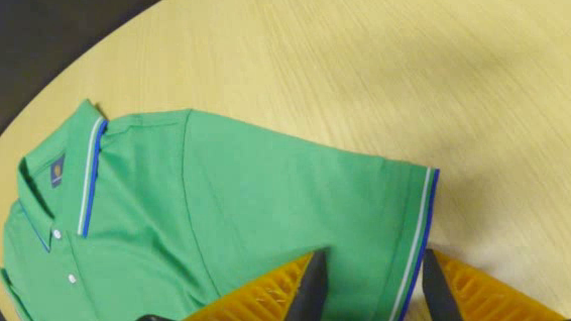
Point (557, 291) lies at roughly 10.2 cm from the camera.
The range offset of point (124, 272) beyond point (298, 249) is 3.0 cm.
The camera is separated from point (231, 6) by 24.1 cm.
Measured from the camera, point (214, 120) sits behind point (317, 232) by 4.5 cm.
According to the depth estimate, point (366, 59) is 18.0 cm from the camera.
